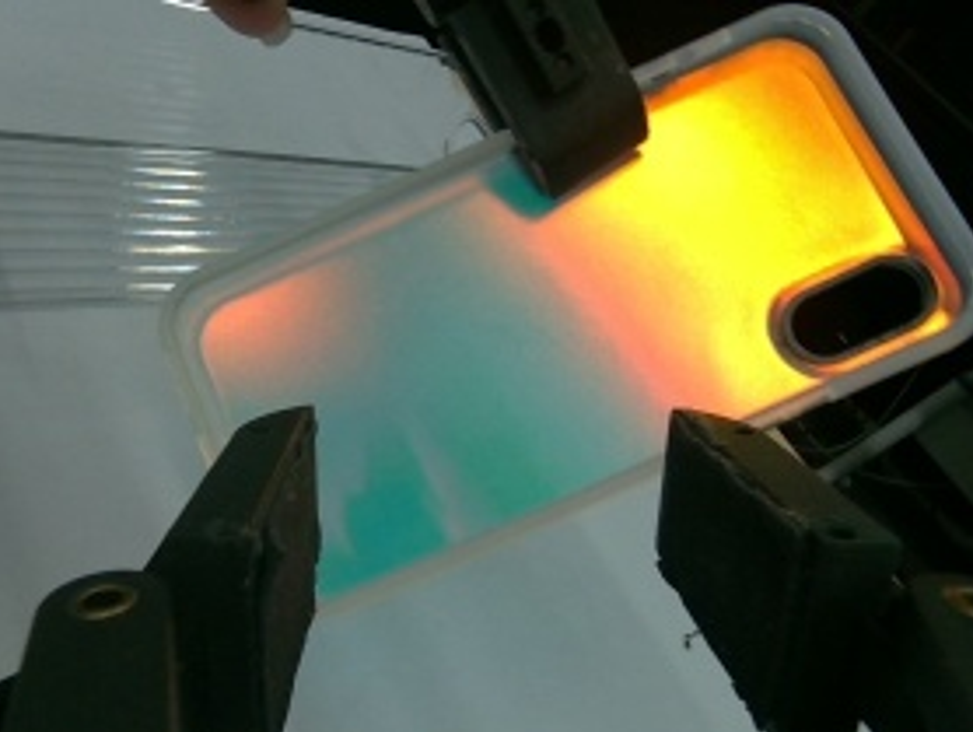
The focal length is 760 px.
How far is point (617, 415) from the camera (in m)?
0.147
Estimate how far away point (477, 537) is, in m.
0.145
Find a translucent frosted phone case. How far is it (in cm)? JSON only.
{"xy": [495, 323], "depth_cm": 15.0}
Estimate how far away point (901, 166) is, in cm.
14.5
